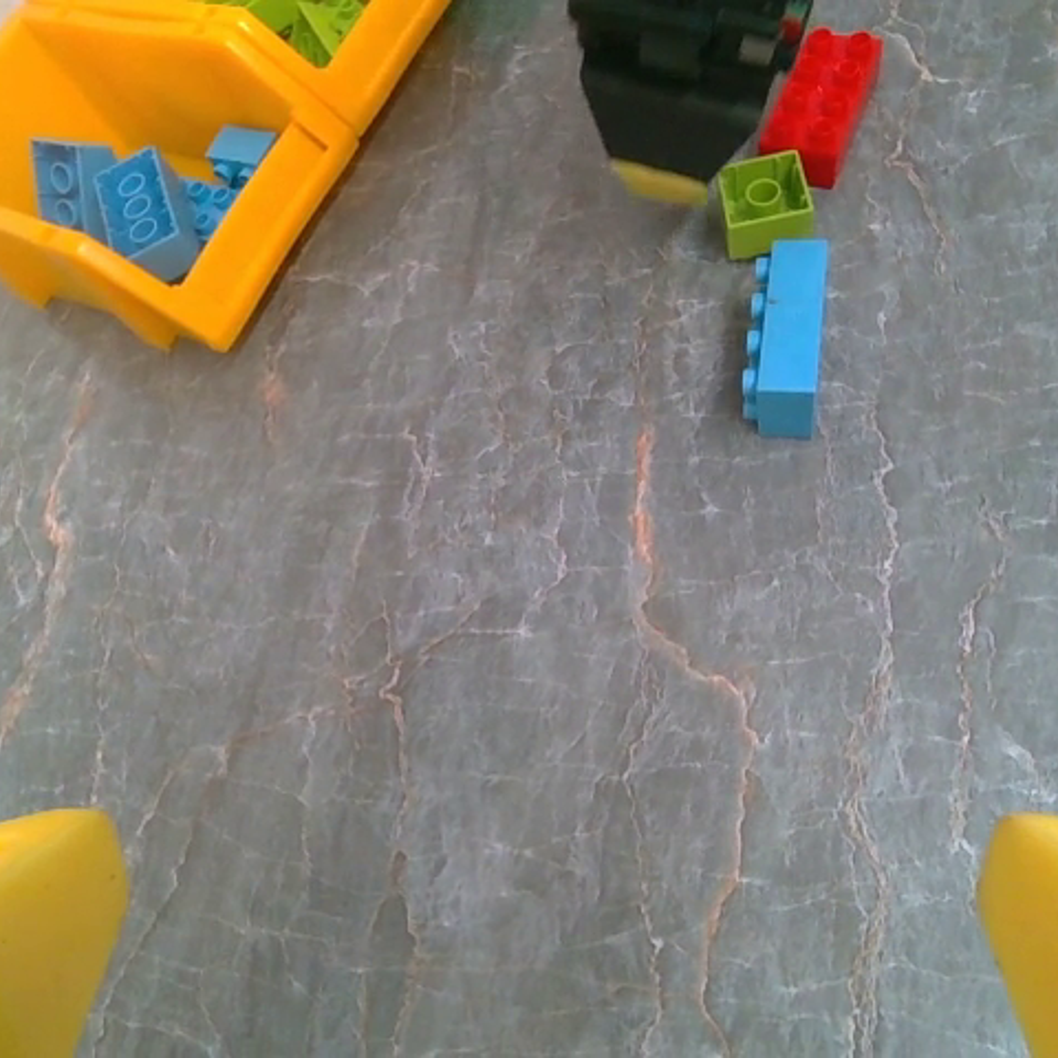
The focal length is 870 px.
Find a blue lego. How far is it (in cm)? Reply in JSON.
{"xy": [785, 307], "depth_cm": 29.8}
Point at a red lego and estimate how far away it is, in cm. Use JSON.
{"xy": [829, 82], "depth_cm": 35.1}
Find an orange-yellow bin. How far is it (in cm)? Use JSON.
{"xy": [131, 82], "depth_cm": 41.8}
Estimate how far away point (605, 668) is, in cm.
29.5
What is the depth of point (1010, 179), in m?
0.33
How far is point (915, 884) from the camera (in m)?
0.25
